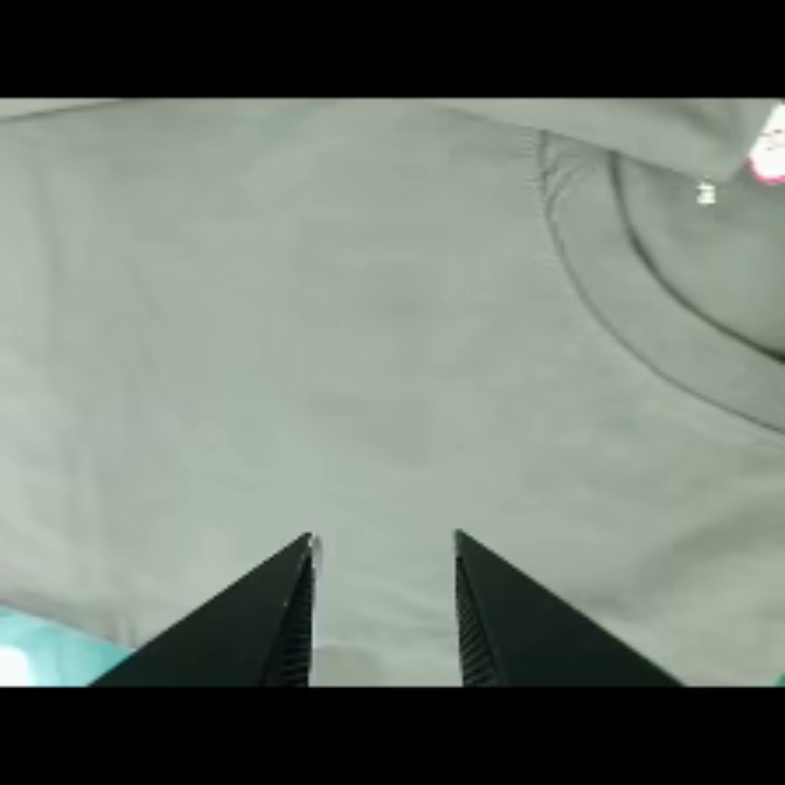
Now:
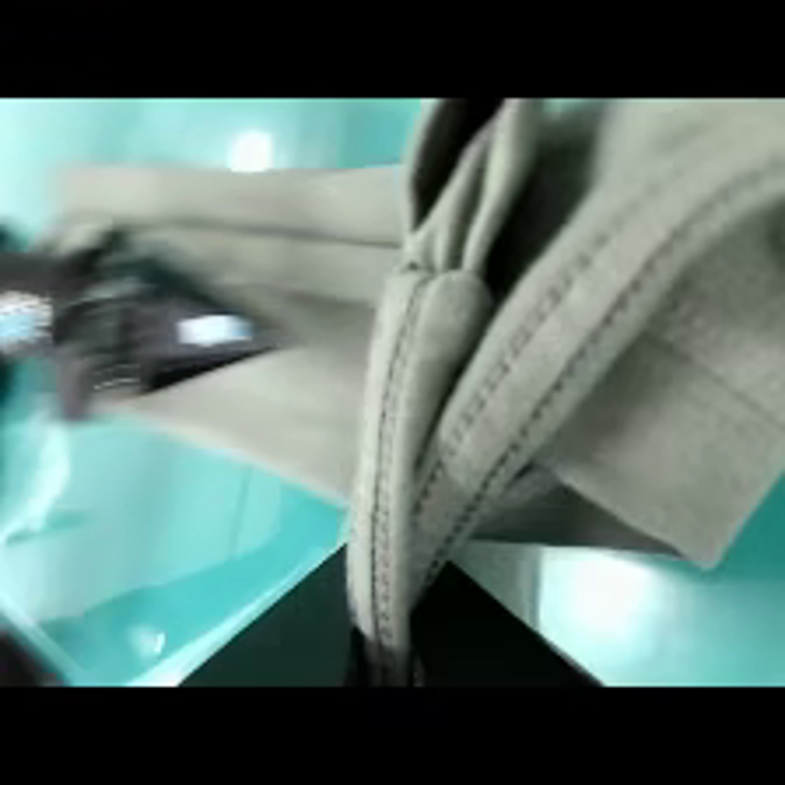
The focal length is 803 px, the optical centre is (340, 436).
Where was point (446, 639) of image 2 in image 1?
on the gripper
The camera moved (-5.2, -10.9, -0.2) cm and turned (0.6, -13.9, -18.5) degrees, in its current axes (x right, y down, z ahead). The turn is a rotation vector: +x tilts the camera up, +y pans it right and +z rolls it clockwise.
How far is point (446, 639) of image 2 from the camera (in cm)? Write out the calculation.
In image 1: it moves with the camera, so can't triangulate
Depth ≈ 11.7 cm
